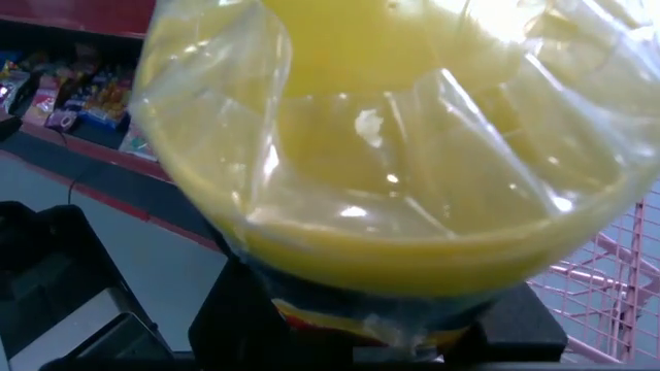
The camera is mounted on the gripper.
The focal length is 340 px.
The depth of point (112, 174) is 1.34 m.
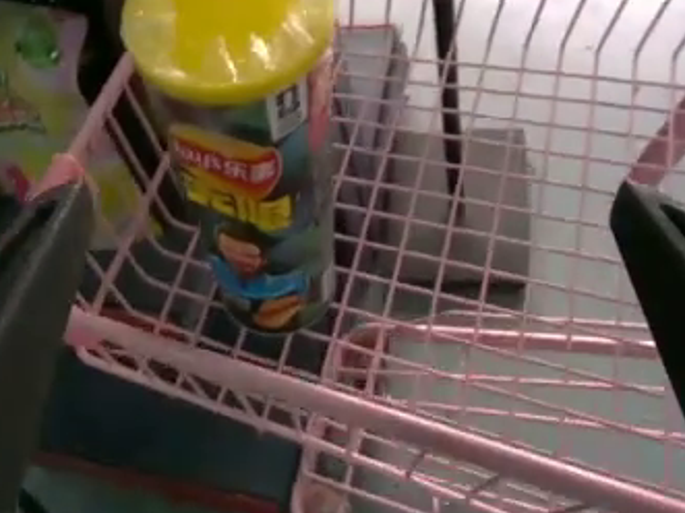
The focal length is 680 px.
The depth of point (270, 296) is 0.34 m.
